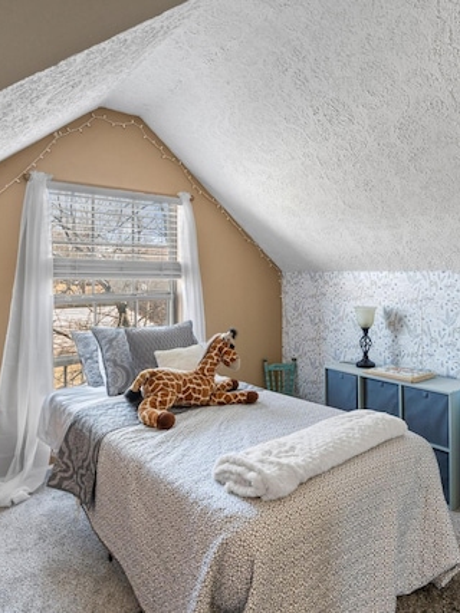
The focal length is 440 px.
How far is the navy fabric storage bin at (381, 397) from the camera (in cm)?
283.7
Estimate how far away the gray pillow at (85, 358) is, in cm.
268.2
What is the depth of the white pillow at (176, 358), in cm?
255.4
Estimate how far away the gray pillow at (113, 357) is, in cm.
250.4
